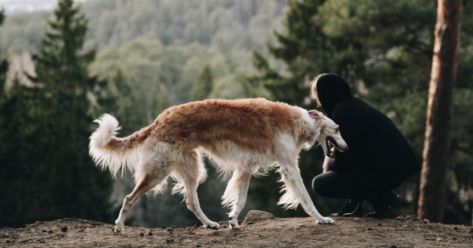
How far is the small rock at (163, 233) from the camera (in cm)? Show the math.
Edges: (153, 233), (170, 233)
Physical size ~ 20.2 cm
Size in pixels = 170 - 153 = 17 px
Focal length ~ 480 px
Depth = focal length * physical size / size in pixels = 480 * 20.2 / 17 = 570.4 cm
